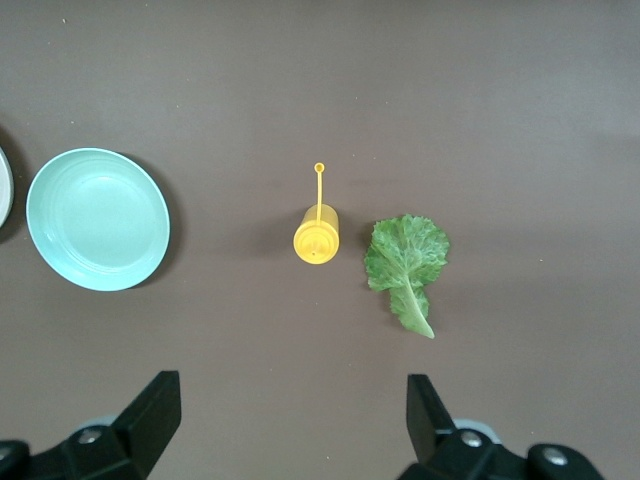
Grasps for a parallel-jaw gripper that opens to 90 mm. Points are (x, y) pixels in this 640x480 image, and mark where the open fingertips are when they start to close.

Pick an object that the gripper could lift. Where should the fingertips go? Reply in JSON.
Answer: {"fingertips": [[294, 214], [348, 244]]}

